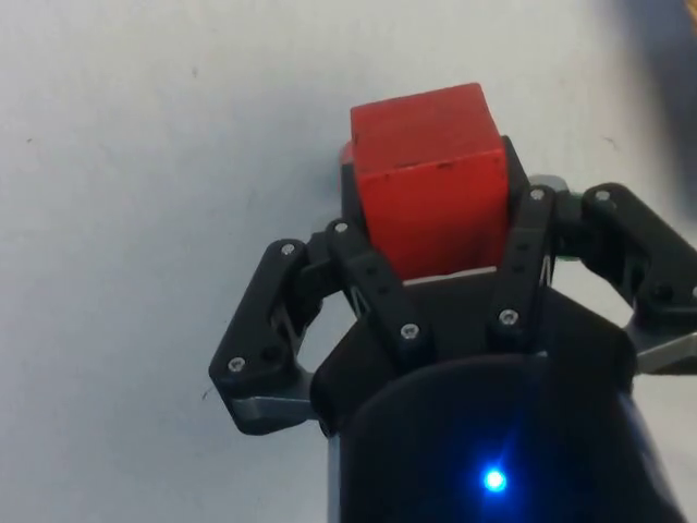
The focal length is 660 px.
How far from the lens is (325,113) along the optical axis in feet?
1.33

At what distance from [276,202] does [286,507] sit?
29.9 cm

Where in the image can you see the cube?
(428,175)

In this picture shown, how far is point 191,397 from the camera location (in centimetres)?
52.3

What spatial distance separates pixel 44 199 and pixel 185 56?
0.452 ft

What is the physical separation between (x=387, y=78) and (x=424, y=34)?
3.2cm

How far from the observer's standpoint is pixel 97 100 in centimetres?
39.9

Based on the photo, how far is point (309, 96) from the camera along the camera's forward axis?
399 mm

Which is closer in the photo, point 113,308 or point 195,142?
point 195,142

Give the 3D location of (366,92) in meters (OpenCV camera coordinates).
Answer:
(0.009, -0.109, 0.399)

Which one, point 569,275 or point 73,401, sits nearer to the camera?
point 569,275

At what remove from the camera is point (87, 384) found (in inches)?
20.23

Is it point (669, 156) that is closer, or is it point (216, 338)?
point (669, 156)

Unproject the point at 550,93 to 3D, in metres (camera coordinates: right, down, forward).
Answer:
(0.120, -0.108, 0.400)

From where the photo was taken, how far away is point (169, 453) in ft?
1.82

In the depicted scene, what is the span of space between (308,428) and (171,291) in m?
0.16

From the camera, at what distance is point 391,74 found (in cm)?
39.3

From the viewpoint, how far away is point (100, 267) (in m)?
0.46
